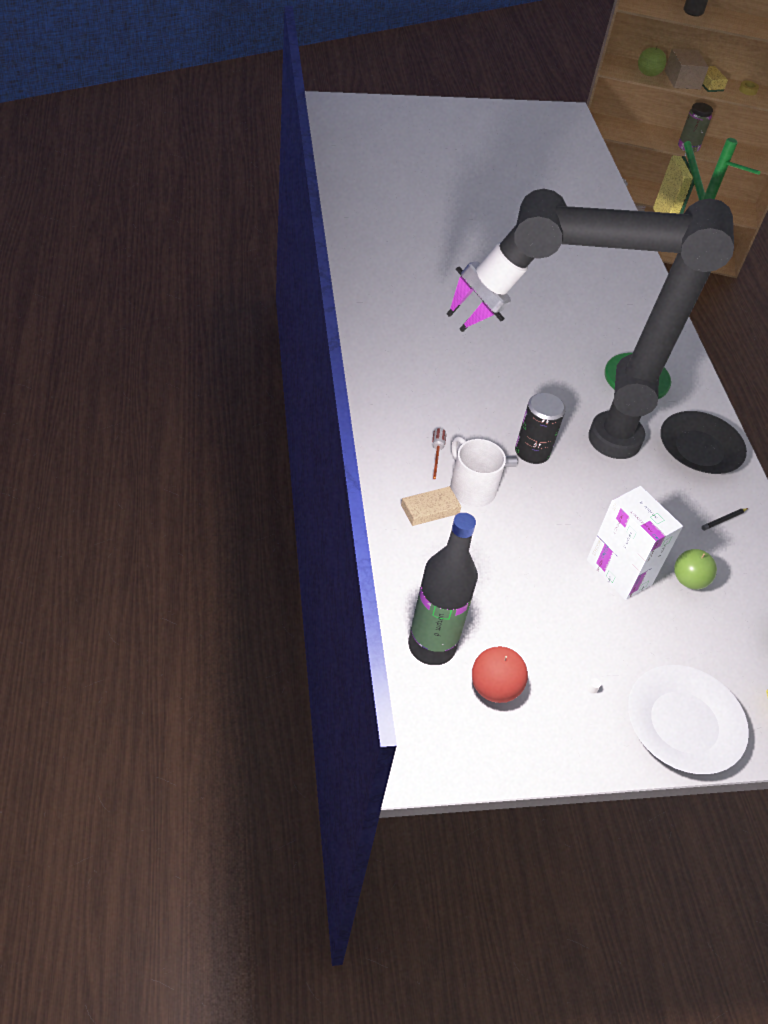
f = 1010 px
Depth estimate for the plate located at (703, 442), please.
A: 1.01 m
B: 0.54 m
C: 1.91 m
D: 0.29 m
C
Q: distance between the spot at pixel (483, 675) and the box located at (430, 506)?
A: 1.72 m
B: 0.36 m
C: 0.78 m
B
Give the range difference of the spot at pixel (115, 461) relative to the spot at pixel (702, 240).
A: 0.68 m
B: 1.12 m
C: 0.41 m
D: 0.25 m
B
quick check: the box located at (430, 506) or the bottle located at (445, 596) closer to cam?
A: the bottle
B: the box
A
Give me the range from the camera to the spot at pixel (763, 447).
A: 5.20 m
B: 2.91 m
B
Which one's further back, the spot at pixel (313, 776) or the spot at pixel (483, 675)?
A: the spot at pixel (313, 776)
B: the spot at pixel (483, 675)
A
